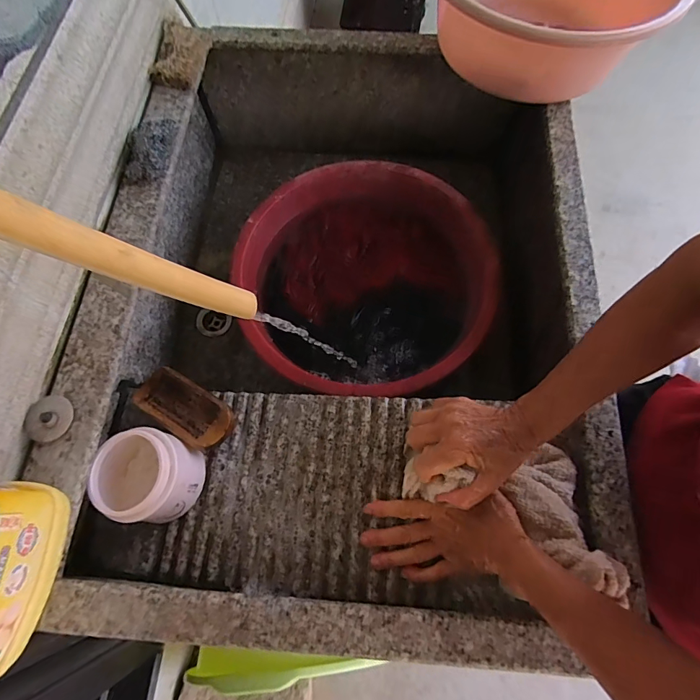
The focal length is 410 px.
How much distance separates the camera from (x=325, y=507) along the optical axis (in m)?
0.456

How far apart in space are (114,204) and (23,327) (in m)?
0.201

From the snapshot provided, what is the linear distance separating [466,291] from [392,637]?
457mm

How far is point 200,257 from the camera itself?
0.731 meters

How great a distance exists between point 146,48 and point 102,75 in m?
0.121

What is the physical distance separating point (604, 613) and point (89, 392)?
50.4cm

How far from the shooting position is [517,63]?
493mm

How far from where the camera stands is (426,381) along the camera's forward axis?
0.530 meters

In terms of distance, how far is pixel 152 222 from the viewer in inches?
20.04

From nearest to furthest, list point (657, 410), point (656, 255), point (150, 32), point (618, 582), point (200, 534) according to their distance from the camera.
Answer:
point (618, 582) < point (657, 410) < point (200, 534) < point (150, 32) < point (656, 255)

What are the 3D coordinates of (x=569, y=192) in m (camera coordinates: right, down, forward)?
(0.274, -0.197, 0.515)

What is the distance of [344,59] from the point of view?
0.633m

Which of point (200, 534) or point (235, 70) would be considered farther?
point (235, 70)

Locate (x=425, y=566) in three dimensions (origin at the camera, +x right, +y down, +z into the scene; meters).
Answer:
(0.075, 0.216, 0.410)

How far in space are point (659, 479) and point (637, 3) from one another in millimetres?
863

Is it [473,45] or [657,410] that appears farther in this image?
[473,45]

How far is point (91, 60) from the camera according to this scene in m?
0.449

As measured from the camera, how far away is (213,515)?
1.557 feet

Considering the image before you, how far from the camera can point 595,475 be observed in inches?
15.70

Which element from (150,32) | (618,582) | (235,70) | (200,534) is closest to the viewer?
(618,582)

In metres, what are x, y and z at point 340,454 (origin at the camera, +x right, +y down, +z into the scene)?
(-0.010, 0.120, 0.475)

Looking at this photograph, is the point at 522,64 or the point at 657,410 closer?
the point at 657,410

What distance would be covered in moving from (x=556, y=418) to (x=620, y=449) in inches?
3.95
